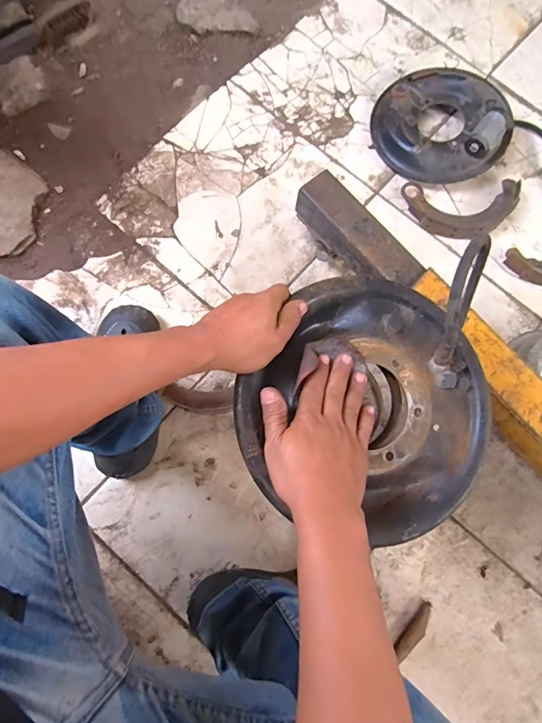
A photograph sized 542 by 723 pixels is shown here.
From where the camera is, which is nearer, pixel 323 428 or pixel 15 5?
pixel 323 428

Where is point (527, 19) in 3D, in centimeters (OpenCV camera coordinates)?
(57.3, -76.2, 94.7)

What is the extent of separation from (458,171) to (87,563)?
0.881m

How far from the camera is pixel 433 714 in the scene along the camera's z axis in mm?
378

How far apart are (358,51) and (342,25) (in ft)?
0.244

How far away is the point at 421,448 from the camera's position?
443 mm

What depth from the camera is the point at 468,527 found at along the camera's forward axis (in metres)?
0.712

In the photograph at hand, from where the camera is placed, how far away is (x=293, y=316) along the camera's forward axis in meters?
0.413

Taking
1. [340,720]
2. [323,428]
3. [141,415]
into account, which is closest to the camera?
[340,720]

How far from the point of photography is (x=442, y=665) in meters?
0.661

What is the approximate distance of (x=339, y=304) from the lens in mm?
456

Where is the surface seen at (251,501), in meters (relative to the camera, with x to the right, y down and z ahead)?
(-0.033, 0.231, 0.701)

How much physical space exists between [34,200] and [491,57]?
99.9 cm

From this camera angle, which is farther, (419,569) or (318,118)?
(318,118)

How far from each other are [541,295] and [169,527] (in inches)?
31.13

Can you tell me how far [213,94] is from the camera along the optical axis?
34.99 inches

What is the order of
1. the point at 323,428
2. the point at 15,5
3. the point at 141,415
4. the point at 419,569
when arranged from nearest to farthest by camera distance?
the point at 323,428 → the point at 141,415 → the point at 419,569 → the point at 15,5

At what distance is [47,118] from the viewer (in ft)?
2.814

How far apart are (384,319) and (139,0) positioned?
0.961 meters

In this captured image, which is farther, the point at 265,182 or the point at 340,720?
the point at 265,182

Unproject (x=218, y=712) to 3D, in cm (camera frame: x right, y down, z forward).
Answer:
(-4.0, 27.2, 32.9)

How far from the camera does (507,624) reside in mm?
680

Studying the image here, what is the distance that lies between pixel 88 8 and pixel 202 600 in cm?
115.2
